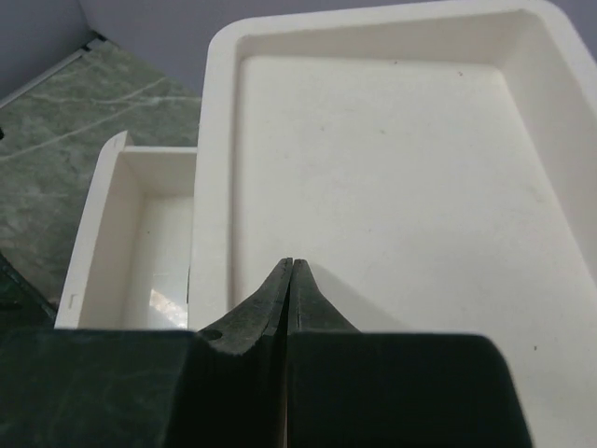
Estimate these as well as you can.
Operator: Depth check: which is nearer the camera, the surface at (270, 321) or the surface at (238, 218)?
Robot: the surface at (270, 321)
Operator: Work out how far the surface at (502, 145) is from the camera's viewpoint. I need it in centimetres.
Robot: 20.1 cm
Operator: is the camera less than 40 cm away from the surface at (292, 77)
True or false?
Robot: true
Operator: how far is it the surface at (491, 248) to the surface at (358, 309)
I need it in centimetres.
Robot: 7.2 cm
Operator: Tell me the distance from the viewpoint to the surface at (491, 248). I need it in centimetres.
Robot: 17.3 cm
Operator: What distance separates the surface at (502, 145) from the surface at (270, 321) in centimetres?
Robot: 17.7 cm
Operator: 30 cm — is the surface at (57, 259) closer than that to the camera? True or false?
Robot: false
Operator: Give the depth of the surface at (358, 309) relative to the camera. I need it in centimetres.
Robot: 15.6 cm
